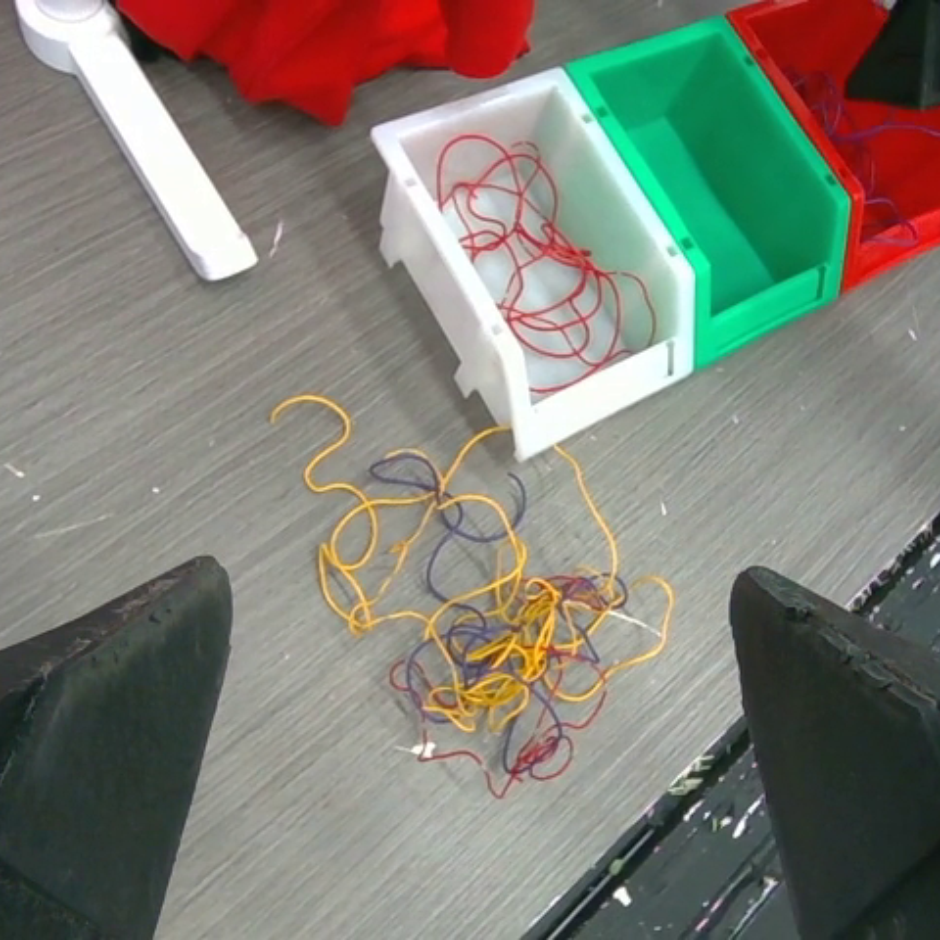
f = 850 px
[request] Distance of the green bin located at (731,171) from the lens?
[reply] ~547 millimetres
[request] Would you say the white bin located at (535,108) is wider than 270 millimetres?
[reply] nope
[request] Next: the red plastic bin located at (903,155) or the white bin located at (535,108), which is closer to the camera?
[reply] the white bin
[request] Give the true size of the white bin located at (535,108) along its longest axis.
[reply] ~187 millimetres
